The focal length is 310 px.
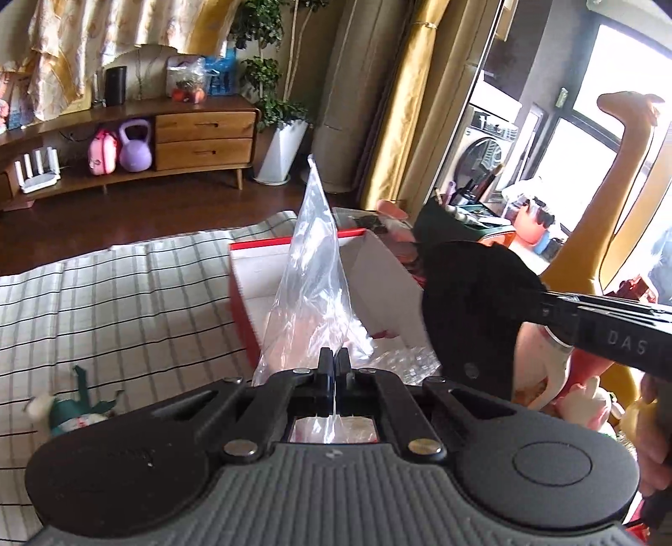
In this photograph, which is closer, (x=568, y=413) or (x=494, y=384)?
(x=494, y=384)

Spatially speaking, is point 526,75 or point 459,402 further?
point 526,75

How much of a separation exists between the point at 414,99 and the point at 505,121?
0.839 metres

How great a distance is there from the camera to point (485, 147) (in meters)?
1.727

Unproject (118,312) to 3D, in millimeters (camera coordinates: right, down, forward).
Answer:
(-301, 46, 366)

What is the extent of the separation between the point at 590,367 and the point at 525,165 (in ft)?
8.448

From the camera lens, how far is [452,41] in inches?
44.50

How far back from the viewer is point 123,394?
289mm

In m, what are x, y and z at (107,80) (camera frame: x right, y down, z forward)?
(-1.104, -0.976, 0.995)

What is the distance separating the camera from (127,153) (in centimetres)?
114.8

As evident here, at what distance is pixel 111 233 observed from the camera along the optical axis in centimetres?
114.3

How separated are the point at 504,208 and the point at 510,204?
0.255 ft

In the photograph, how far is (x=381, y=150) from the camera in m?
1.485

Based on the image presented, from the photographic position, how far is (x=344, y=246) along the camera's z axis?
0.450m

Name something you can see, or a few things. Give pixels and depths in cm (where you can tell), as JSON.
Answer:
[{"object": "clear plastic bag", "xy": [313, 277]}, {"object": "checked cloth", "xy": [105, 303], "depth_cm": 36.9}, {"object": "giraffe toy", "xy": [605, 189]}]

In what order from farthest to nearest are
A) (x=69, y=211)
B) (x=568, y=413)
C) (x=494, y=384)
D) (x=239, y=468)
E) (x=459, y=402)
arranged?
(x=69, y=211) > (x=568, y=413) > (x=494, y=384) > (x=459, y=402) > (x=239, y=468)

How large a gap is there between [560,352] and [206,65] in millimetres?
1711

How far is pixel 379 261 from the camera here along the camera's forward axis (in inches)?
17.39
